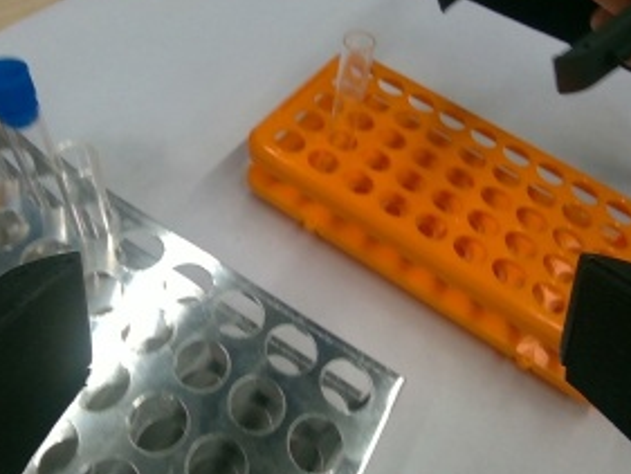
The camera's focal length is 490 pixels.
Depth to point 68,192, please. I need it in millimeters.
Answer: The camera is 191 mm from point 68,192.
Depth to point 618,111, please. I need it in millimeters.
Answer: The camera is 445 mm from point 618,111.
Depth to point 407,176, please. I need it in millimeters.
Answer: The camera is 283 mm from point 407,176.
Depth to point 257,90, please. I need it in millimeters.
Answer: The camera is 365 mm from point 257,90.
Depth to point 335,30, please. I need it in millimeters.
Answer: The camera is 430 mm from point 335,30.
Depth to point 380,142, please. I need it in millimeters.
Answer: The camera is 288 mm from point 380,142.
